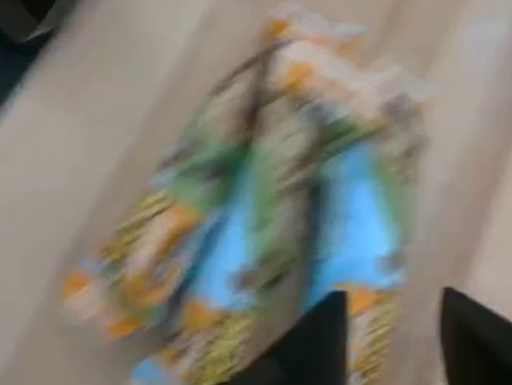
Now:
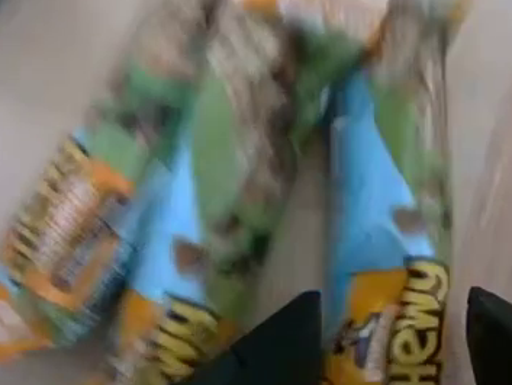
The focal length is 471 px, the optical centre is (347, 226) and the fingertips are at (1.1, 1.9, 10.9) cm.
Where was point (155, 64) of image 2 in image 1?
[218, 133]
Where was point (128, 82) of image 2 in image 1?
[196, 144]
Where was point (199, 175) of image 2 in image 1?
[248, 222]
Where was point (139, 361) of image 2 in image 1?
[200, 345]
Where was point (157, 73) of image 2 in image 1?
[219, 140]
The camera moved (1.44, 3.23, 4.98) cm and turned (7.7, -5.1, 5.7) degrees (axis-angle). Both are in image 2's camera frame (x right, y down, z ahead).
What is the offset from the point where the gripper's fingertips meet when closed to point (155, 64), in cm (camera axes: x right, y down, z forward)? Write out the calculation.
Same point in image 1: (218, 133)
Lens distortion: small
Without the rotation = (218, 133) rotated by (-7.7, 5.1, -5.7) degrees = (259, 209)
Shift in y = 209 − 64 = 145 px
Pixels from centre = 209 − 226 = -17 px
Depth = (focal length × move down − pixels from centre × move ahead) / shift = (471 × 3.23 − (-17) × 4.98) / 145 = (1521.33 − (-84.66)) / 145 = 1605.99 / 145 = 11.1 cm
Right of the camera = (x − centre x) × depth / focal length = (155 − 347) × 11.1 / 471 = -4.5 cm
Down from the camera = (y − centre y) × depth / focal length = (64 − 226) × 11.1 / 471 = -3.8 cm
From the fingertips = (right, down, depth) − fingertips = (-4.5, -3.8, 11.1) − (1.1, 1.9, 10.9) = (-5.6, -5.7, 0.2) cm
Between the fingers? no
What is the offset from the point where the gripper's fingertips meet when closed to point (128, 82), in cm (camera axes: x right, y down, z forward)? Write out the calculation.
Same point in image 1: (196, 144)
Lens distortion: small
Without the rotation = (196, 144) rotated by (-7.7, 5.1, -5.7) degrees = (239, 222)
Shift in y = 222 − 82 = 140 px
Pixels from centre = 222 − 226 = -4 px
Depth = (focal length × move down − pixels from centre × move ahead) / shift = (471 × 3.23 − (-4) × 4.98) / 140 = (1521.33 − (-19.92)) / 140 = 1541.25 / 140 = 11.0 cm
Right of the camera = (x − centre x) × depth / focal length = (128 − 347) × 11.0 / 471 = -5.1 cm
Down from the camera = (y − centre y) × depth / focal length = (82 − 226) × 11.0 / 471 = -3.4 cm
From the fingertips = (right, down, depth) − fingertips = (-5.1, -3.4, 11.0) − (1.1, 1.9, 10.9) = (-6.2, -5.3, 0.1) cm
Between the fingers? no
